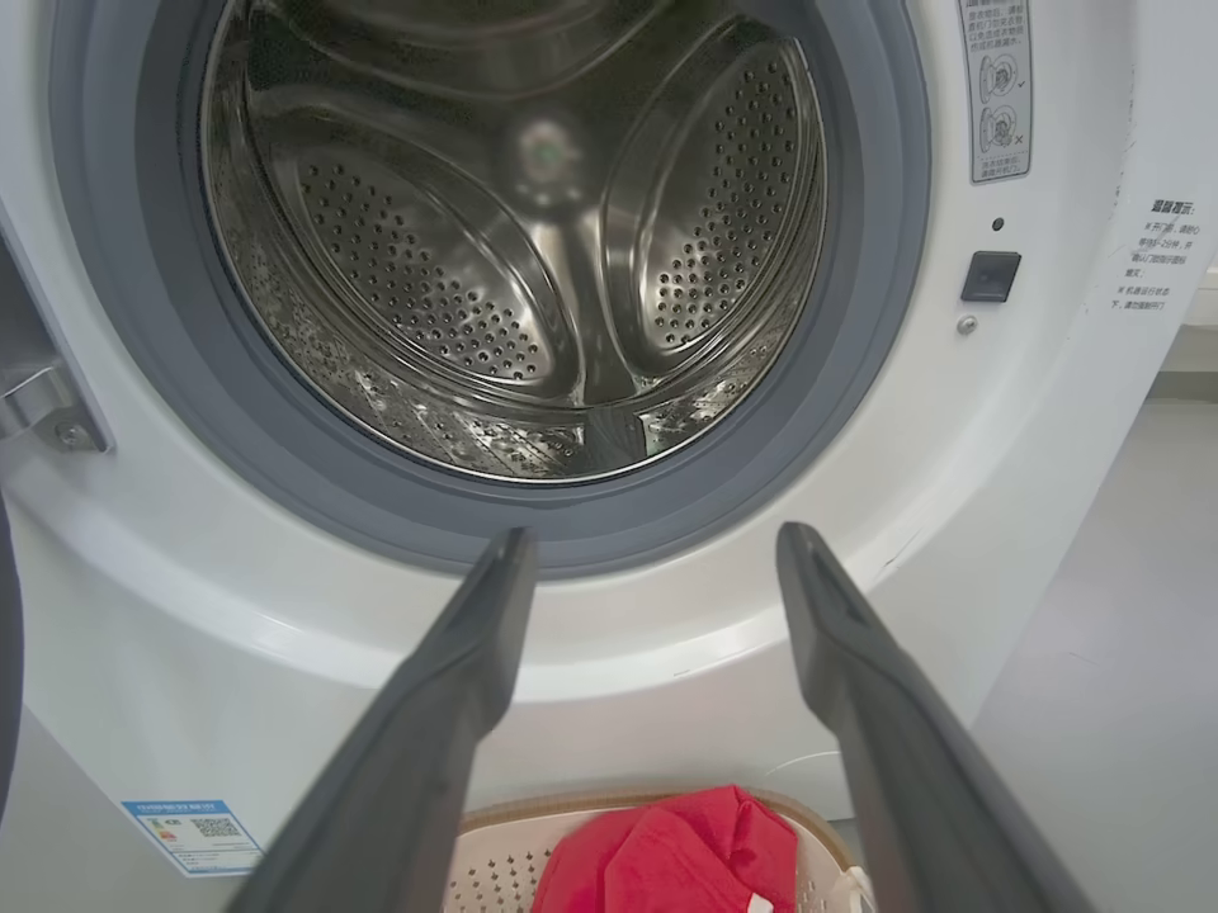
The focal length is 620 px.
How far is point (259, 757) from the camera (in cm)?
37.9
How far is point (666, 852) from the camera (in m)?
0.353
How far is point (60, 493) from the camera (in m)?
0.276
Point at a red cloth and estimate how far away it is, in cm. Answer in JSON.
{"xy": [697, 851], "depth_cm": 35.7}
